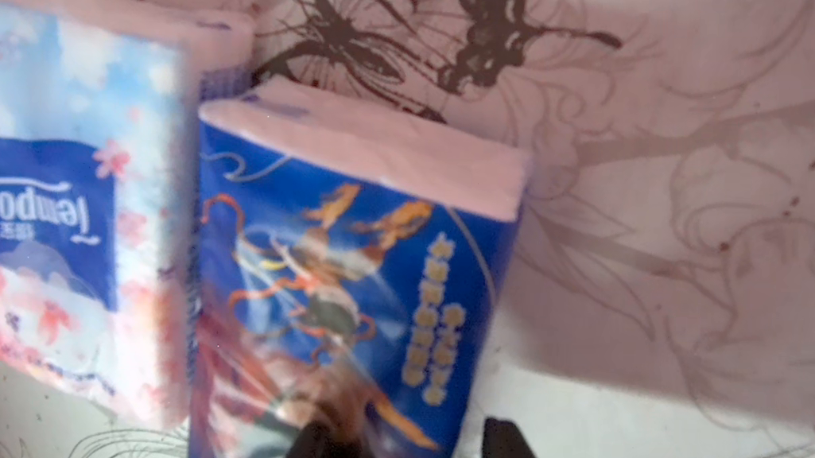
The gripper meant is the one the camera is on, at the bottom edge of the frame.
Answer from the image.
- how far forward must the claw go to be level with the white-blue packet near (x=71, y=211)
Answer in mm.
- 17 mm
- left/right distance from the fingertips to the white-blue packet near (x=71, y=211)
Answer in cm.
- 6.0 cm left
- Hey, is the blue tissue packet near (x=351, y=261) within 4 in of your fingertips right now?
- yes
